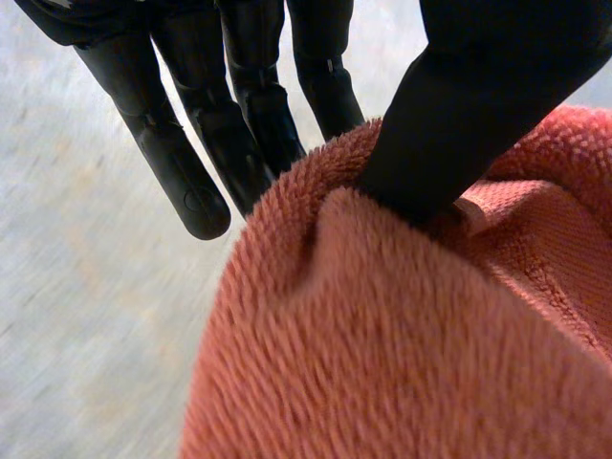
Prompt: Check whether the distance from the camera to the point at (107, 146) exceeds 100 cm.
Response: no

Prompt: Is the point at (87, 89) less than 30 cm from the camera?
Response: no

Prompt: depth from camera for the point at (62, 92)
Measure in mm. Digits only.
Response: 606

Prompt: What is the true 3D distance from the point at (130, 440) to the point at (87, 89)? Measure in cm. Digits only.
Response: 53.5

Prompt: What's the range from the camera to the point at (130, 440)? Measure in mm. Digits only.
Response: 444

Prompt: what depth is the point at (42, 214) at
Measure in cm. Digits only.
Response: 52.6

